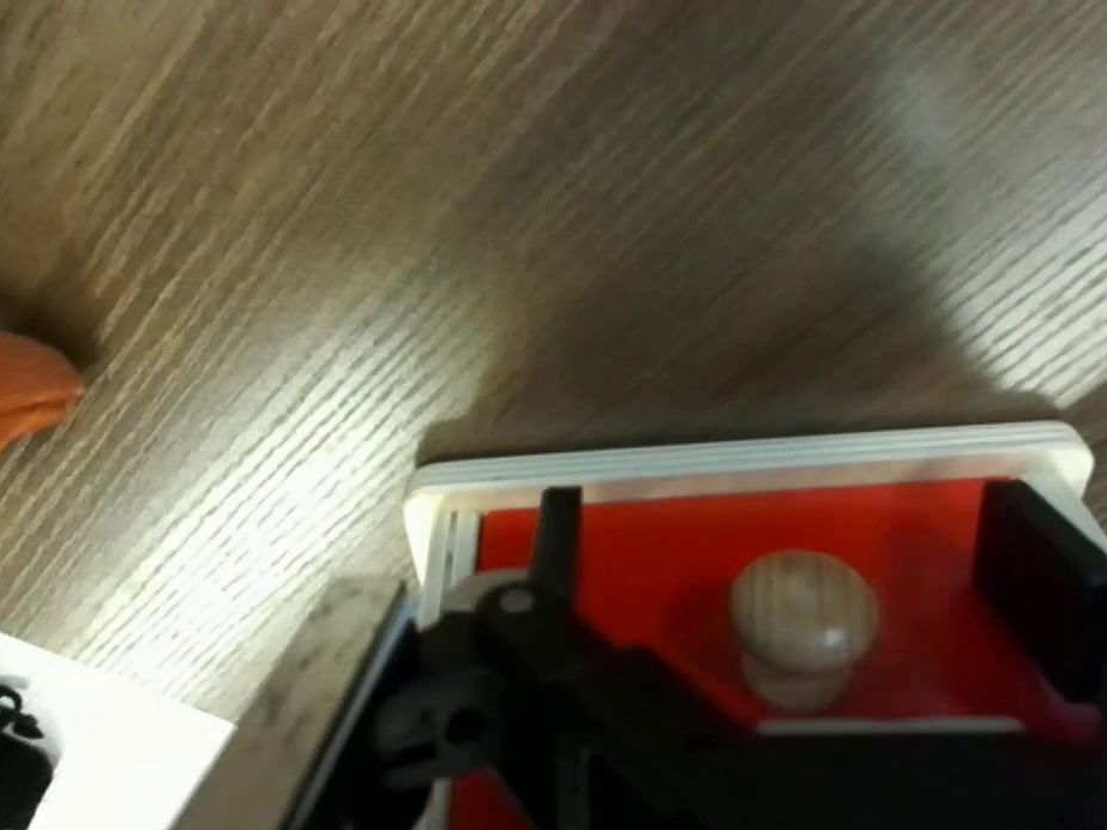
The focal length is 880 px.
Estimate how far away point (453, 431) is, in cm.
18.8
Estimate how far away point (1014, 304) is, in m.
0.172
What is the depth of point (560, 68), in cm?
14.3
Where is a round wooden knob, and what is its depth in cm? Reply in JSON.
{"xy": [804, 601], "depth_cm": 15.1}
